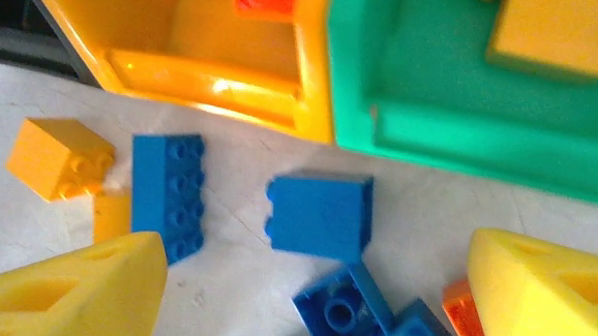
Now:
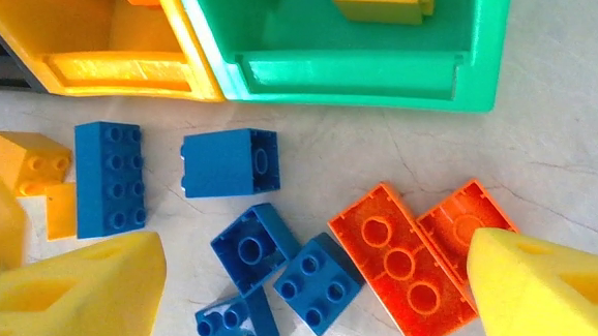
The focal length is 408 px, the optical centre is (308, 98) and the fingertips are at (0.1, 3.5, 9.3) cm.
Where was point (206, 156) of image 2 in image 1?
[304, 204]
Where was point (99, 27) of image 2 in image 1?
[163, 14]
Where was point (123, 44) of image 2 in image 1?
[188, 38]
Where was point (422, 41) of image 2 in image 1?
[572, 108]
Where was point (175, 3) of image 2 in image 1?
[318, 42]
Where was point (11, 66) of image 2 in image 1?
[54, 48]
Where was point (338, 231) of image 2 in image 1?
[455, 320]
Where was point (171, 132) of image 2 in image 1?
[240, 150]
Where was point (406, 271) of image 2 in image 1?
out of view
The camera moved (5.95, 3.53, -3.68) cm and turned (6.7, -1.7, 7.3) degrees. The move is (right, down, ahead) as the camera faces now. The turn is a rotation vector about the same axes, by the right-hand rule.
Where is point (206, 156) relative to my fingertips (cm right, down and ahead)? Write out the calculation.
Same point in image 1: (304, 204)
Lens distortion: small
Corrected for the turn = (304, 204) rotated by (-6.7, 1.7, -7.3) degrees = (333, 256)
Parallax in x = 333 - 206 = 127 px
Pixels from centre = 333 - 308 = 25 px
Depth = (focal length * move right - pixels from centre * move ahead) / parallax = (408 * 5.95 - 25 * (-3.68)) / 127 = (2427.6 - (-92)) / 127 = 2519.6 / 127 = 19.8 cm
Right of the camera = (x - centre x) * depth / focal length = (206 - 308) * 19.8 / 408 = -5.0 cm
Down from the camera = (y - centre y) * depth / focal length = (156 - 98) * 19.8 / 408 = 2.8 cm
Offset = (right, down, depth) - fingertips = (-5.0, 2.8, 19.8) - (0.1, 3.5, 9.3) = (-5.1, -0.7, 10.5) cm
Would closing now pinch that exact spot? no
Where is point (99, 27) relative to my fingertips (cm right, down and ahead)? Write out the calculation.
Same point in image 1: (163, 14)
Lens distortion: small
Corrected for the turn = (163, 14) rotated by (-6.7, 1.7, -7.3) degrees = (172, 81)
Parallax in x = 172 - 99 = 73 px
Pixels from centre = 172 - 308 = -136 px
Depth = (focal length * move right - pixels from centre * move ahead) / parallax = (408 * 5.95 - (-136) * (-3.68)) / 73 = (2427.6 - 500.48) / 73 = 1927.12 / 73 = 26.4 cm
Right of the camera = (x - centre x) * depth / focal length = (99 - 308) * 26.4 / 408 = -13.5 cm
Down from the camera = (y - centre y) * depth / focal length = (27 - 98) * 26.4 / 408 = -4.6 cm
Offset = (right, down, depth) - fingertips = (-13.5, -4.6, 26.4) - (0.1, 3.5, 9.3) = (-13.6, -8.1, 17.1) cm
Would closing now pinch that exact spot? no
